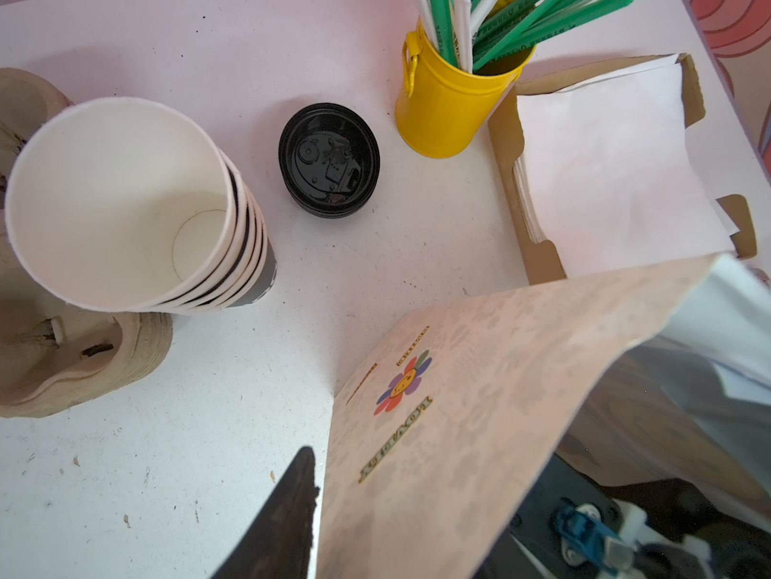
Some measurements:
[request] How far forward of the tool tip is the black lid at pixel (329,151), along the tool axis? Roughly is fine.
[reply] The black lid at pixel (329,151): 26cm.
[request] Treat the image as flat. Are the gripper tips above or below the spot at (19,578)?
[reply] In the image, the gripper tips are above the spot at (19,578).
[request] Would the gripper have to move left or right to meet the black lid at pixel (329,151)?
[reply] The black lid at pixel (329,151)? left.
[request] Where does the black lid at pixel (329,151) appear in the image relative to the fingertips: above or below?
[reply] In the image, the black lid at pixel (329,151) is above the fingertips.
